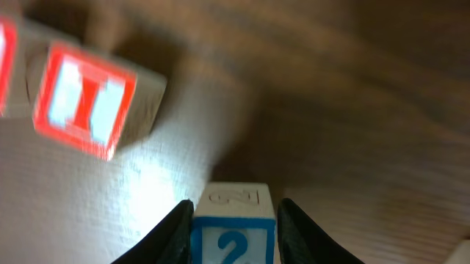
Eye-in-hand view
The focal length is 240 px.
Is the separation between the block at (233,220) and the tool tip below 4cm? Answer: yes
